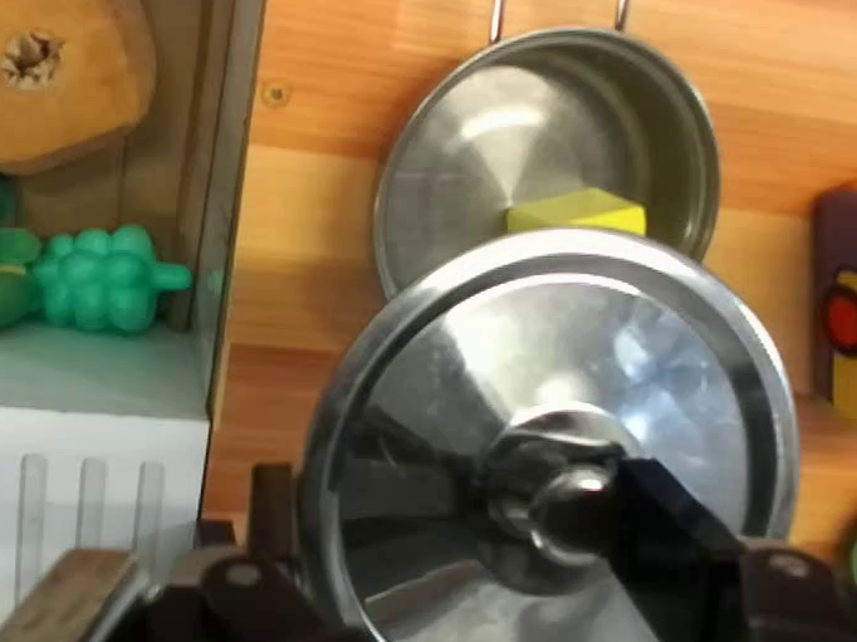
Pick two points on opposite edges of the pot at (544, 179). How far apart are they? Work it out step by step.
Real size ≈ 8.2 cm
Edge pixels: (399, 136), (701, 102)
Size in the image = √((701 - 399)² + (136 - 102)²) = 304 px
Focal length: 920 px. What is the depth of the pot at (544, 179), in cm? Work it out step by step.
Depth = focal length · real size / size in the image = 920 · 8.2 / 304 = 24.8 cm
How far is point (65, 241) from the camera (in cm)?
33.9
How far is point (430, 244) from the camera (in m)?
0.27
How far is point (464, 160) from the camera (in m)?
0.27
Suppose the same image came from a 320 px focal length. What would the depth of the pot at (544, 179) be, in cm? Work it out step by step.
Depth = focal length · real size / size in the image = 320 · 8.2 / 304 = 8.6 cm
